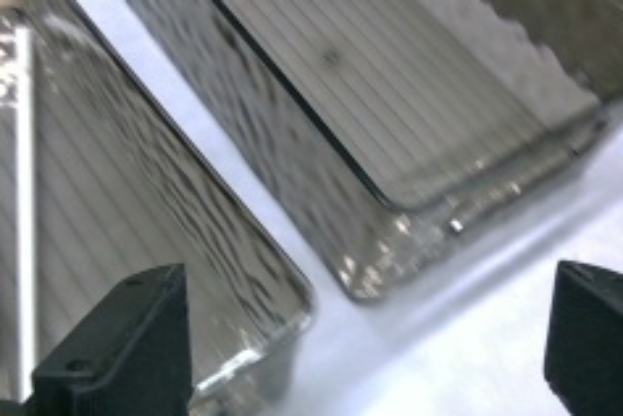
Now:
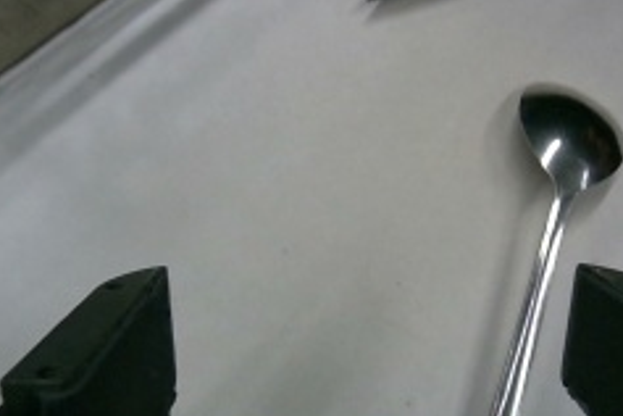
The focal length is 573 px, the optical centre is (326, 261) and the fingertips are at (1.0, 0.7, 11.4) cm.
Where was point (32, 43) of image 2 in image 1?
[417, 273]
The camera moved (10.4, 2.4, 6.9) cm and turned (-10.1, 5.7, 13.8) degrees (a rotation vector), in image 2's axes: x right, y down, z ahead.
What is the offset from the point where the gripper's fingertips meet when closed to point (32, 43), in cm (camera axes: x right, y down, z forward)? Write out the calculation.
In image 1: (417, 273)
Lens distortion: small
Without the rotation = (417, 273) rotated by (10.1, -5.7, -13.8) degrees = (349, 157)
Parallax in x = 349 − 32 = 317 px
Pixels from centre = 349 − 326 = 23 px
Depth = (focal length × move right − pixels from centre × move ahead) / parallax = (573 × 10.4 − 23 × 6.9) / 317 = (5959.2 − 158.7) / 317 = 5800.5 / 317 = 18.3 cm
Right of the camera = (x − centre x) × depth / focal length = (32 − 326) × 18.3 / 573 = -9.4 cm
Down from the camera = (y − centre y) × depth / focal length = (43 − 261) × 18.3 / 573 = -7.0 cm
From the fingertips = (right, down, depth) − fingertips = (-9.4, -7.0, 18.3) − (1.0, 0.7, 11.4) = (-10.4, -7.7, 6.9) cm
Between the fingers? no
